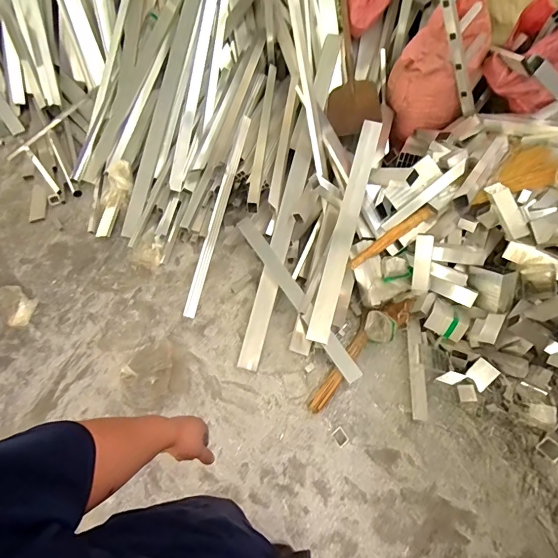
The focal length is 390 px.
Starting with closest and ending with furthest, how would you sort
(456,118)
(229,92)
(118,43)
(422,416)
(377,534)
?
(377,534) < (422,416) < (456,118) < (229,92) < (118,43)

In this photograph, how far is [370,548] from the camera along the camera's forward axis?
1.198 meters

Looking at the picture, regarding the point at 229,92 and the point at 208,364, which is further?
the point at 229,92

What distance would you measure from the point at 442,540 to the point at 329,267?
0.975 meters

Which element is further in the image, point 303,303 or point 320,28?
point 320,28

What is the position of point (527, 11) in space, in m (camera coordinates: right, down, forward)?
(1.093, -1.178, 1.703)

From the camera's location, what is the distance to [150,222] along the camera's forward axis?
6.580ft

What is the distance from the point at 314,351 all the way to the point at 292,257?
0.499m

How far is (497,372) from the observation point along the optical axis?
140.1 centimetres

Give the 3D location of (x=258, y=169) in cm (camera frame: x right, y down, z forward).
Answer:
(-9.3, -50.0, 175.9)

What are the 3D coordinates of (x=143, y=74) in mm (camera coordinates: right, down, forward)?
(-785, -1190, 2248)

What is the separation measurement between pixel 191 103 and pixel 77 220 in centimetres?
89.2

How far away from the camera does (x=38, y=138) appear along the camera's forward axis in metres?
2.417

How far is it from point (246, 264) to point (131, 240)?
0.614 meters

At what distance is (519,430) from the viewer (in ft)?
4.454

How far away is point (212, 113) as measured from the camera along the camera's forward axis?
2083 millimetres

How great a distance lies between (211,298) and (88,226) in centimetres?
83.5

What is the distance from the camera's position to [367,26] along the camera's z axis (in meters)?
2.046

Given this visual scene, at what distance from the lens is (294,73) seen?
214.3 cm

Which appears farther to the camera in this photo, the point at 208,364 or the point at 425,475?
the point at 208,364

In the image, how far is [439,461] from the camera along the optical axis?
132.4cm

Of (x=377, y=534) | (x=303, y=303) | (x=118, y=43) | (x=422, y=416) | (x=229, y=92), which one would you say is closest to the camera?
(x=377, y=534)

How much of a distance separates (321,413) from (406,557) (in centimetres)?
49.2
